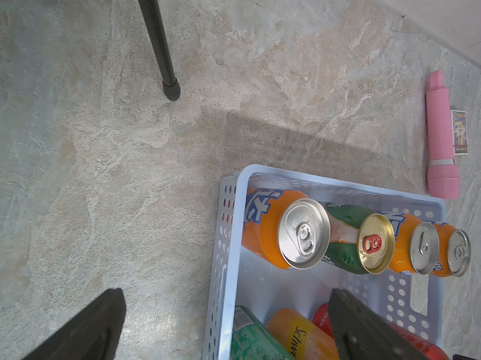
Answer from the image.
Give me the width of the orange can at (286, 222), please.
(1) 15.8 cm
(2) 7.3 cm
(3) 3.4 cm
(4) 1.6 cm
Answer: (2) 7.3 cm
